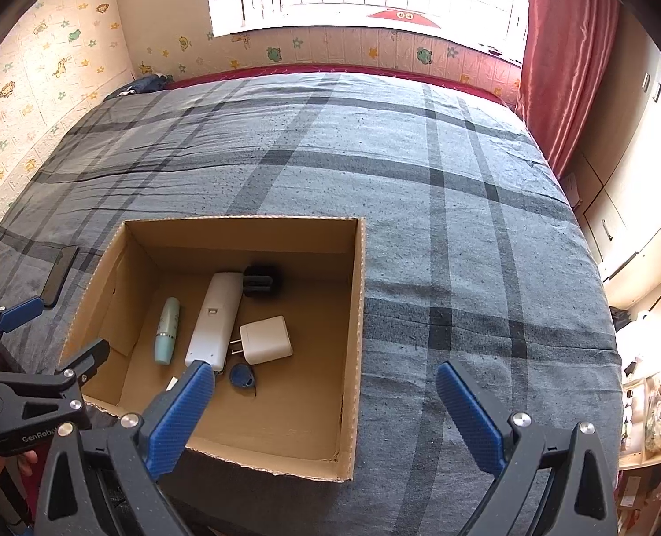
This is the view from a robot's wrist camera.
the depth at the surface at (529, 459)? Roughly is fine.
0.04 metres from the camera.
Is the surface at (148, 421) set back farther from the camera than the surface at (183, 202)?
No.
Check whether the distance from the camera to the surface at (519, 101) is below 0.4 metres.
No.
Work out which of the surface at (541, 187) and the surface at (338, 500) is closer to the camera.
Closer: the surface at (338, 500)
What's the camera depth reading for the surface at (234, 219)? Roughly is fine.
The depth is 0.26 metres.
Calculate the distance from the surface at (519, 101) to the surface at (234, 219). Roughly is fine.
Around 1.17 metres, point to point.
